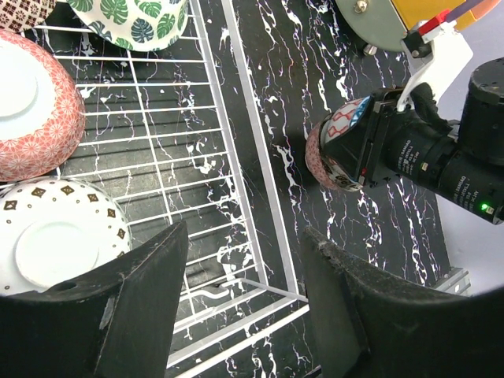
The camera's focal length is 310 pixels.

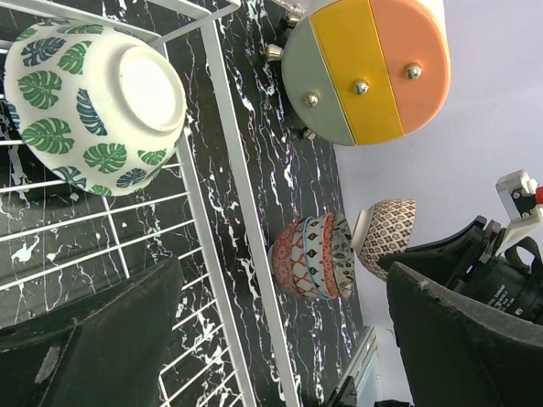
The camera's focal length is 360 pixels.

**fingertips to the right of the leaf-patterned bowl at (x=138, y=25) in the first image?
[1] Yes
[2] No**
1

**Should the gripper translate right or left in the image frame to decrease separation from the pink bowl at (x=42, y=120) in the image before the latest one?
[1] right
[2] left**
2

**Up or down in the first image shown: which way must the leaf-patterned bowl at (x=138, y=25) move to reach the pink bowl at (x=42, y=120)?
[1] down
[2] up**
1

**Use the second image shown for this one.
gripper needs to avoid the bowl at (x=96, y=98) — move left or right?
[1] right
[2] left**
1

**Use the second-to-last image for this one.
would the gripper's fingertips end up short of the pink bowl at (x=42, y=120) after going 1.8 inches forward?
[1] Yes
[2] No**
1

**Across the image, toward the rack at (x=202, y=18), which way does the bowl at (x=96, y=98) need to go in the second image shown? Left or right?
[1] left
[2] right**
2

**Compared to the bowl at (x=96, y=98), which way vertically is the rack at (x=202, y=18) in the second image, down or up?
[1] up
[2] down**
1

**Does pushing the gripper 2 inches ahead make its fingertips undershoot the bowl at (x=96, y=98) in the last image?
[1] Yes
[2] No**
1

